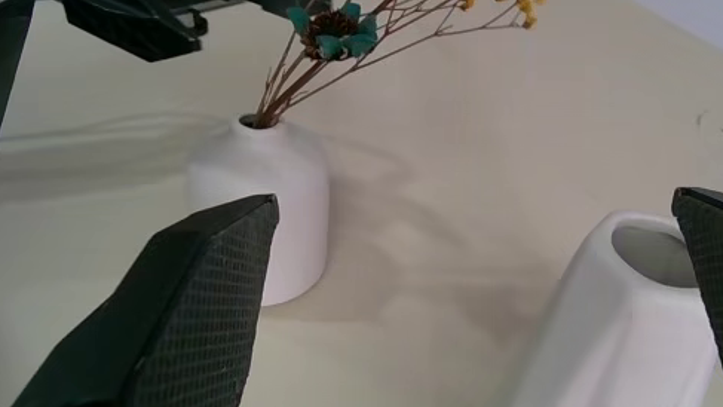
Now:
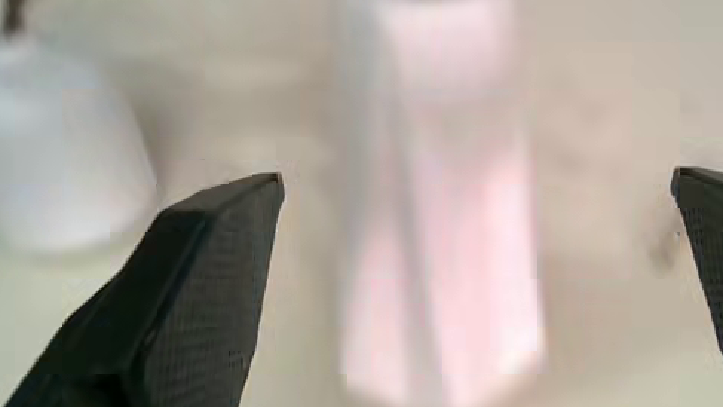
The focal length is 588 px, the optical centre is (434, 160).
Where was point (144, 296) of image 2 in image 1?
on the gripper
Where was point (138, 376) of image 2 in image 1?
on the gripper
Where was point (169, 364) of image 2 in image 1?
on the gripper
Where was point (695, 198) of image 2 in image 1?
on the gripper
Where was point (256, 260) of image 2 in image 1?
on the gripper
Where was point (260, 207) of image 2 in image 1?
on the gripper
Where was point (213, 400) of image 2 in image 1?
on the gripper
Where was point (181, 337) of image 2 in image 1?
on the gripper
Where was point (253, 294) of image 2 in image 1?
on the gripper
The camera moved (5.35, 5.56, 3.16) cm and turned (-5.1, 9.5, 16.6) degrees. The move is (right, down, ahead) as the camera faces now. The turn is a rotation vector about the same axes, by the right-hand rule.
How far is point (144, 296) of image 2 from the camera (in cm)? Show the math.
Same point in image 1: it moves with the camera, so can't triangulate
Estimated depth: about 6.2 cm
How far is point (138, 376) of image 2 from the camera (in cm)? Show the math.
Same point in image 1: it moves with the camera, so can't triangulate
Estimated depth: about 5.7 cm
